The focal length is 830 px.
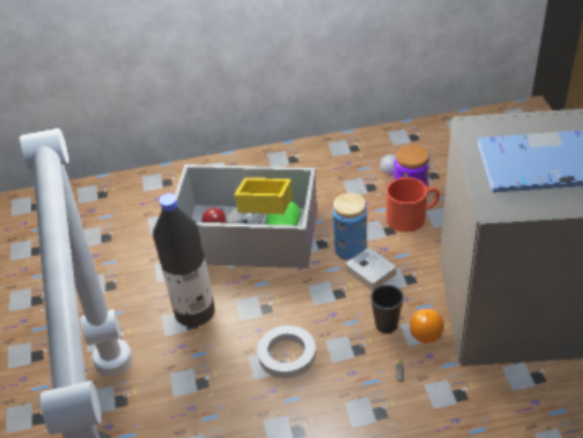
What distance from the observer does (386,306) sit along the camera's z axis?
1682 mm

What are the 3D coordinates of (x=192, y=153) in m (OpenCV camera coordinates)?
(-0.259, -0.169, 2.232)

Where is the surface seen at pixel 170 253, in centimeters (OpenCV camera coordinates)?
(-22.9, 6.6, 157.8)

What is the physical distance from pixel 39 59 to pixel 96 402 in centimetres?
112.8

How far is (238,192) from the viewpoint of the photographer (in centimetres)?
180.8

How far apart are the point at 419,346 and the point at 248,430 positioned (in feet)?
1.265

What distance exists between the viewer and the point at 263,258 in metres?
1.818

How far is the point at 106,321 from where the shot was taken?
156.6 cm

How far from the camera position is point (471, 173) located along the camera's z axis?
1436 mm

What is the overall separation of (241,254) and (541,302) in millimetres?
664

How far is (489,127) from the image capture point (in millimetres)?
1528

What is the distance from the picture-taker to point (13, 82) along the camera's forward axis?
1.999 m

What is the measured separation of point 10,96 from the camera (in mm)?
2021
